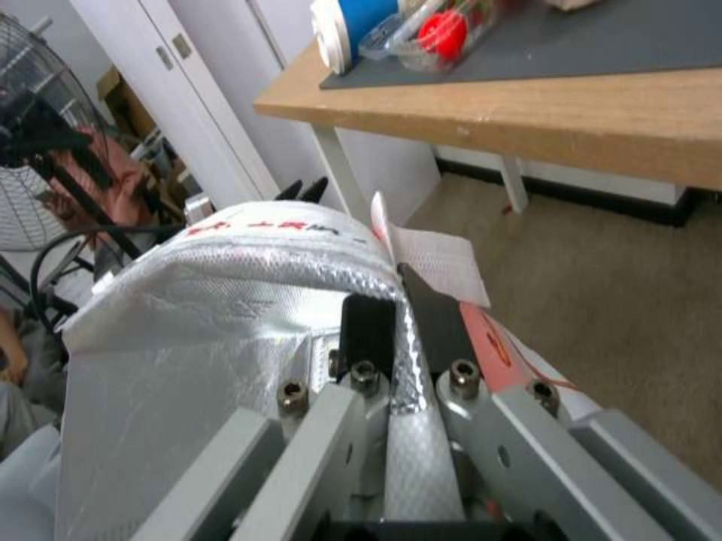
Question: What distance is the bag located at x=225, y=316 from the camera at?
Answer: 17.7 centimeters

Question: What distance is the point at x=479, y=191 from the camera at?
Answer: 142.4 centimeters

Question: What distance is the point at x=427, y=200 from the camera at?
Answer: 158.9 centimeters

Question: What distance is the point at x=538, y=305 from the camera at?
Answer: 101.7 centimeters

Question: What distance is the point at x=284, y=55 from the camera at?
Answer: 116.1 centimeters

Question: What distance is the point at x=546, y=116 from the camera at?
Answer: 20.8 centimeters

